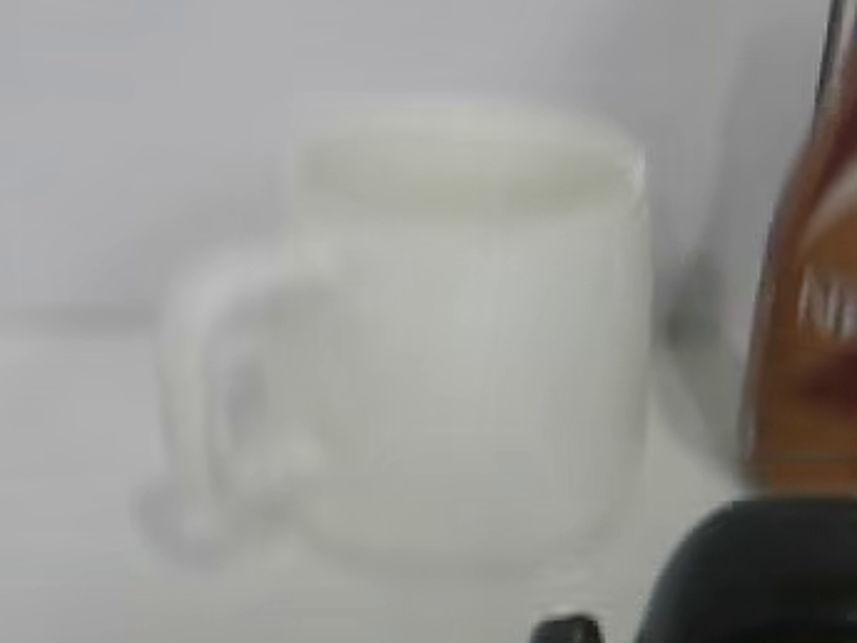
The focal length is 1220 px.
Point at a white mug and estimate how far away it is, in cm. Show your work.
Position in the image: (442, 335)
Edge pixels: (160, 335), (651, 335)
Apparent size = 651 - 160 = 491 px
Physical size ≈ 10.5 cm
Distance from the camera = focal length * physical size / apparent size = 1220 * 10.5 / 491 = 26.1 cm
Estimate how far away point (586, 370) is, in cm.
25.9
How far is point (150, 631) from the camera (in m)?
0.245
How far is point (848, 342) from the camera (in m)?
0.276
